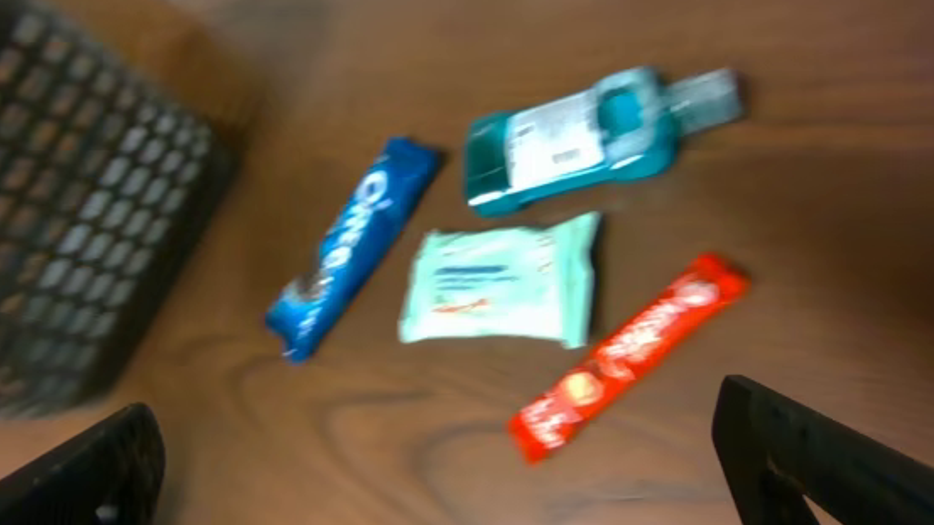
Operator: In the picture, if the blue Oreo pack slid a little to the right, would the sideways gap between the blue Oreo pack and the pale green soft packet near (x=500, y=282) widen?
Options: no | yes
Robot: no
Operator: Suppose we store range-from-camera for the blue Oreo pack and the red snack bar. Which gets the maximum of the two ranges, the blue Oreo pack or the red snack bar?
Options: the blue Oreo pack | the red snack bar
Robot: the blue Oreo pack
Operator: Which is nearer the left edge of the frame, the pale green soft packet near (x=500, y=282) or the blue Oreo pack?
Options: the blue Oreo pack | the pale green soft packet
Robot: the blue Oreo pack
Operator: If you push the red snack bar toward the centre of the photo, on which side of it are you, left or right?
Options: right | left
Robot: right
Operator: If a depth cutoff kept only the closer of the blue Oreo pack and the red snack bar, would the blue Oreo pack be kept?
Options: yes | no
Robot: no
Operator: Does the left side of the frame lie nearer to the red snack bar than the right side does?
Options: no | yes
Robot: no
